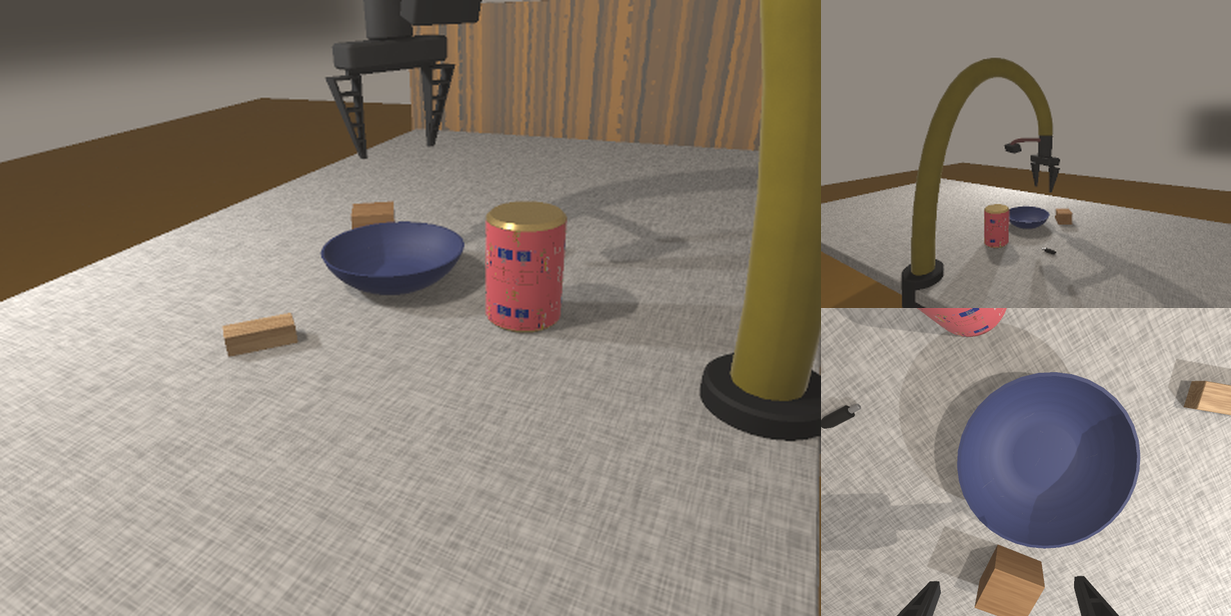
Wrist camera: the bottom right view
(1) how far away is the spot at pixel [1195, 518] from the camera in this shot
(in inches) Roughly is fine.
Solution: 12 in.
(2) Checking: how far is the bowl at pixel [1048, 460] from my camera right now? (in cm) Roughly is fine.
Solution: 28 cm.
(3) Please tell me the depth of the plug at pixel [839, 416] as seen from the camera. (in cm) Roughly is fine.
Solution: 25 cm.
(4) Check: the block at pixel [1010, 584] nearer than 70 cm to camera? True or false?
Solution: True.
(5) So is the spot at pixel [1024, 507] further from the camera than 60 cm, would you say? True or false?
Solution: False.
